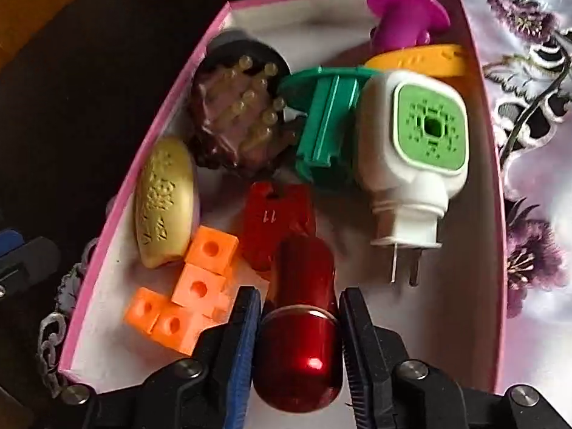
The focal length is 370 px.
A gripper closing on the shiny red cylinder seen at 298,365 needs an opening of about 0.022 meters.
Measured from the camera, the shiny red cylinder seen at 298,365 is 0.092 meters away.
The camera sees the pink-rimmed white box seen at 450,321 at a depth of 0.142 meters.
